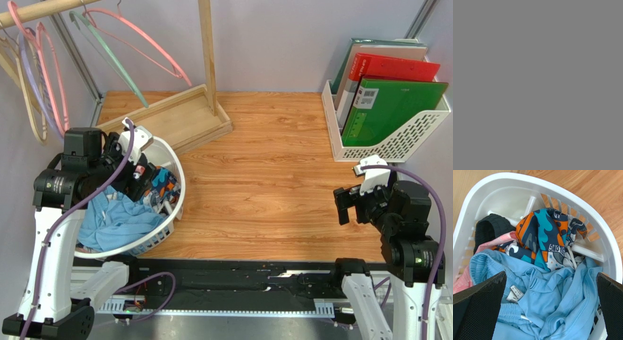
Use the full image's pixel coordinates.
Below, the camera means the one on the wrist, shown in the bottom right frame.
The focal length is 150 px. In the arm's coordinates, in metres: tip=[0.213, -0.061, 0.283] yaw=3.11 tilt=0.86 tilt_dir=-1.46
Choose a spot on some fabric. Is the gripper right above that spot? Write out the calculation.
Fabric: pixel (551, 276)
Spot straight below the gripper: (564, 263)
Gap right in the image ≈ -0.028 m
Gap up in the image ≈ -0.029 m
Image right, in the arm's axes = (cos(yaw), sin(yaw)) = (cos(3.11), sin(3.11)) = (-1.000, 0.032)
Image up, in the arm's axes = (-sin(yaw), cos(yaw)) = (-0.032, -1.000)
Move = gap right · image right + gap up · image up = -0.028 · (-1.000, 0.032) + (-0.029) · (-0.032, -1.000) = (0.029, 0.028) m
Goal = tip + move = (0.213, -0.061) + (0.029, 0.028) = (0.242, -0.033) m
Length of the move = √(0.029² + 0.028²) = 0.040 m
Lined up (within 0.02 m)? 0.040 ≥ 0.02, so no
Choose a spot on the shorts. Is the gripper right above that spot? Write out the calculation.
Shorts: pixel (558, 301)
Spot straight below the gripper: (564, 263)
Gap right in the image ≈ -0.013 m
Gap up in the image ≈ -0.084 m
Image right, in the arm's axes = (cos(yaw), sin(yaw)) = (cos(3.11), sin(3.11)) = (-1.000, 0.032)
Image up, in the arm's axes = (-sin(yaw), cos(yaw)) = (-0.032, -1.000)
Move = gap right · image right + gap up · image up = -0.013 · (-1.000, 0.032) + (-0.084) · (-0.032, -1.000) = (0.016, 0.084) m
Goal = tip + move = (0.213, -0.061) + (0.016, 0.084) = (0.229, 0.023) m
Length of the move = √(0.016² + 0.084²) = 0.086 m
Lined up (within 0.02 m)? 0.086 ≥ 0.02, so no
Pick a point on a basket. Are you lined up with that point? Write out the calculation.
Basket: pixel (504, 180)
Spot straight below the gripper: (564, 263)
Gap right in the image ≈ -0.110 m
Gap up in the image ≈ 0.155 m
Image right, in the arm's axes = (cos(yaw), sin(yaw)) = (cos(3.11), sin(3.11)) = (-1.000, 0.032)
Image up, in the arm's axes = (-sin(yaw), cos(yaw)) = (-0.032, -1.000)
Move = gap right · image right + gap up · image up = -0.110 · (-1.000, 0.032) + 0.155 · (-0.032, -1.000) = (0.105, -0.159) m
Goal = tip + move = (0.213, -0.061) + (0.105, -0.159) = (0.318, -0.220) m
Length of the move = √(0.105² + (-0.159)²) = 0.191 m
Lined up (within 0.02 m)? 0.191 ≥ 0.02, so no
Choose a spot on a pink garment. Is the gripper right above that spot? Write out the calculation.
Pink garment: pixel (494, 242)
Spot straight below the gripper: (564, 263)
Gap right in the image ≈ -0.143 m
Gap up in the image ≈ 0.041 m
Image right, in the arm's axes = (cos(yaw), sin(yaw)) = (cos(3.11), sin(3.11)) = (-1.000, 0.032)
Image up, in the arm's axes = (-sin(yaw), cos(yaw)) = (-0.032, -1.000)
Move = gap right · image right + gap up · image up = -0.143 · (-1.000, 0.032) + 0.041 · (-0.032, -1.000) = (0.142, -0.046) m
Goal = tip + move = (0.213, -0.061) + (0.142, -0.046) = (0.355, -0.107) m
Length of the move = √(0.142² + (-0.046)²) = 0.149 m
Lined up (within 0.02 m)? 0.149 ≥ 0.02, so no
